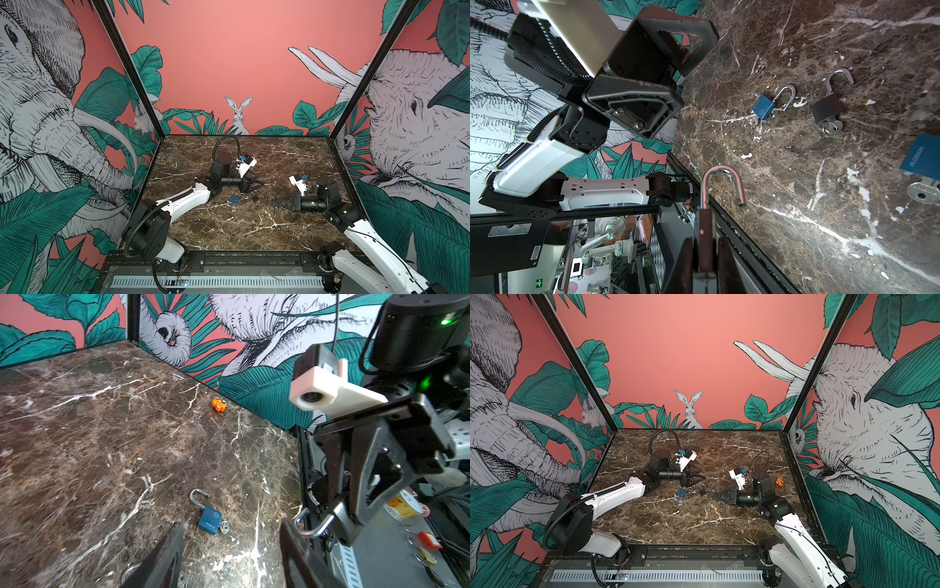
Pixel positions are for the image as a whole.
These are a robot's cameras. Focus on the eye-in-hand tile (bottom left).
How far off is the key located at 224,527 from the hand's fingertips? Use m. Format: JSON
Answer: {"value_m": 0.231}
